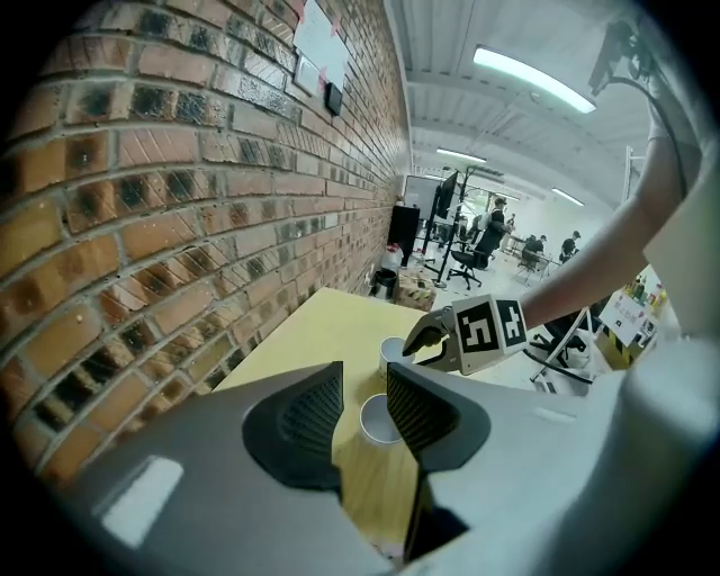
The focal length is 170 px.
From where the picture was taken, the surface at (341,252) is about 33.2 inches away.
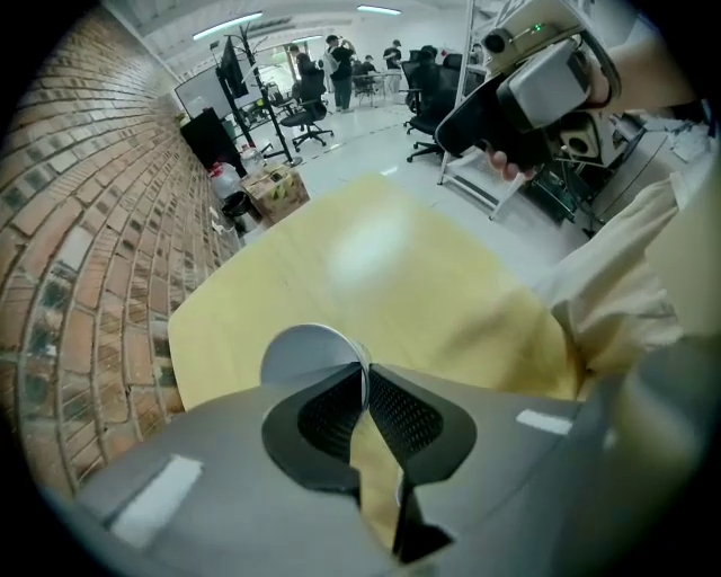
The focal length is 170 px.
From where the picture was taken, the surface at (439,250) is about 10.0 inches away.
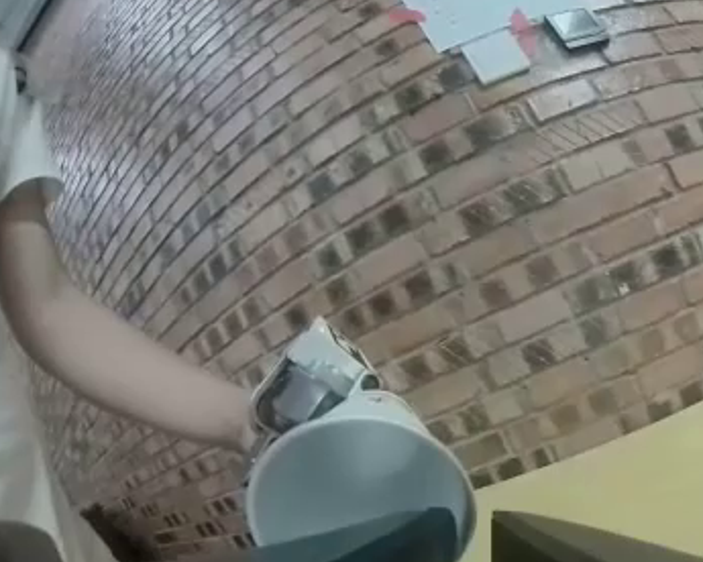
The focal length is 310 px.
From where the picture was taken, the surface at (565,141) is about 15.8 inches away.
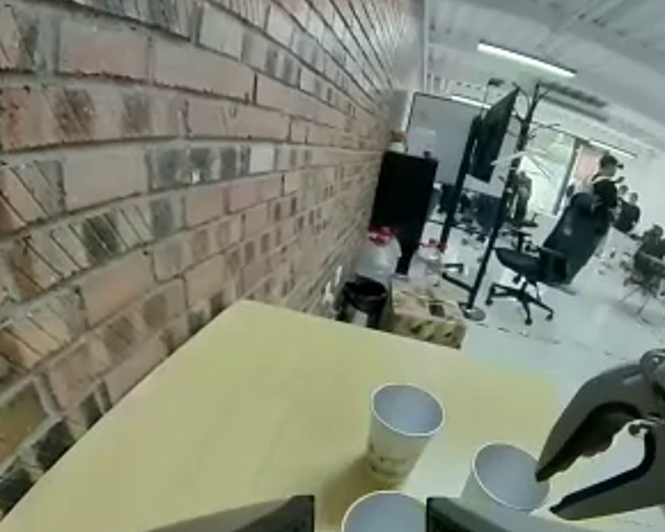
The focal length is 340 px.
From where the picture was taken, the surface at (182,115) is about 16.5 inches away.
